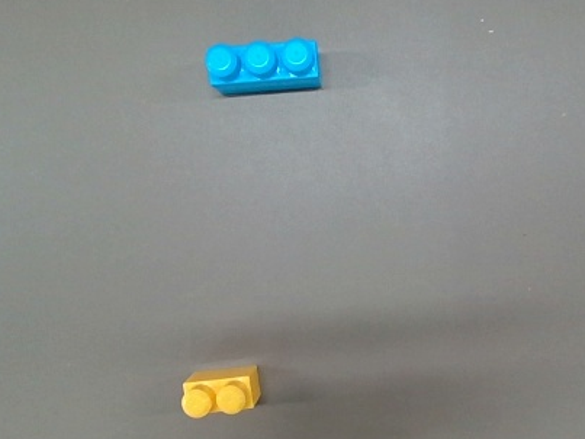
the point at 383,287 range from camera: 21 in
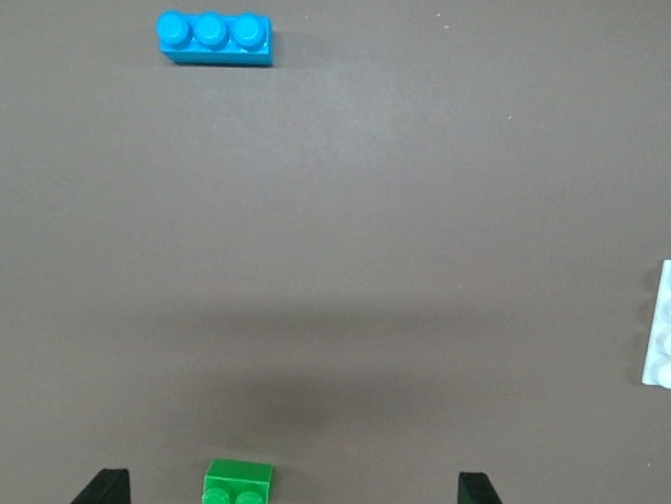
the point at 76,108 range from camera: 21 in
